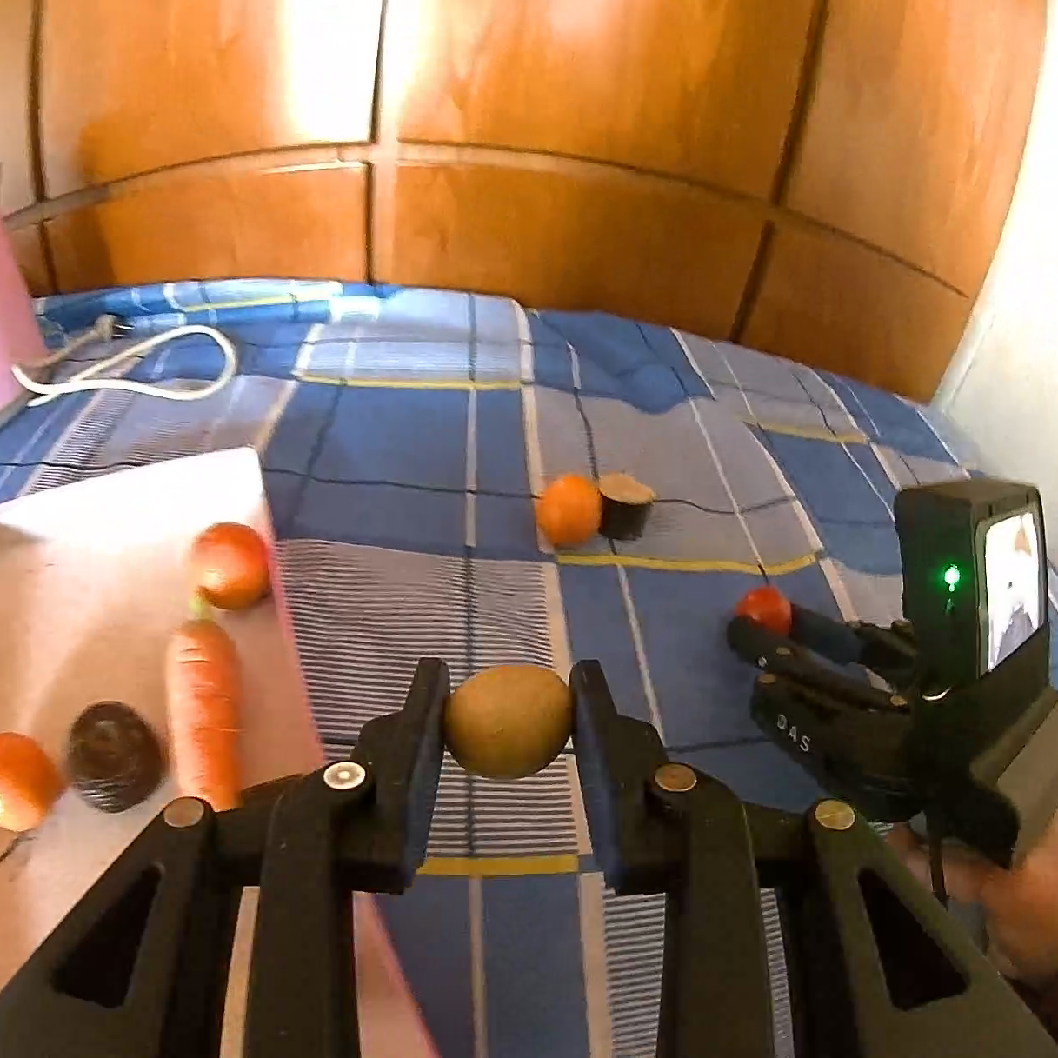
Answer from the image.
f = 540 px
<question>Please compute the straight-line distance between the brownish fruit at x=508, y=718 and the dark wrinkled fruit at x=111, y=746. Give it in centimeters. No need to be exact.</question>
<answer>I get 15 centimeters.</answer>
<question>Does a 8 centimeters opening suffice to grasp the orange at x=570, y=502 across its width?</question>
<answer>yes</answer>
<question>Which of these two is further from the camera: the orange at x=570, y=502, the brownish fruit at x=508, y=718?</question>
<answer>That's the orange.</answer>
